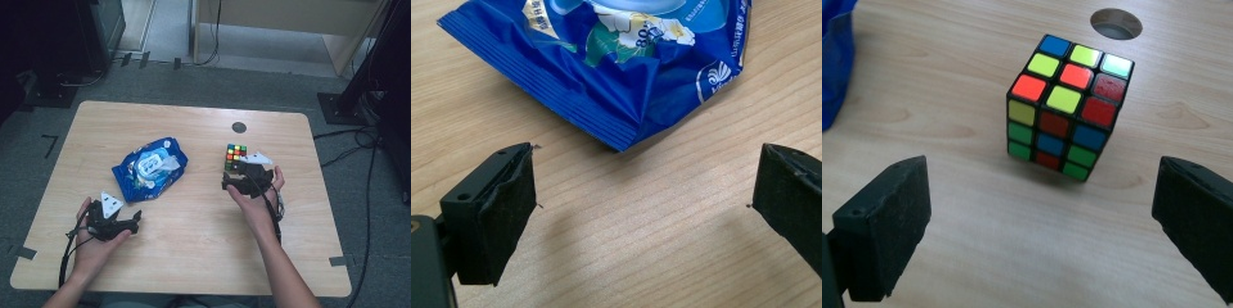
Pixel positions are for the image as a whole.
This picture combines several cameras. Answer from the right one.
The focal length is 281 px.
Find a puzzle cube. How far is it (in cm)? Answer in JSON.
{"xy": [1065, 108], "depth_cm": 14.4}
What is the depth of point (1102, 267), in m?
0.156
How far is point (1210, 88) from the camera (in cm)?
22.9
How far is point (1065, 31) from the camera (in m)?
0.259
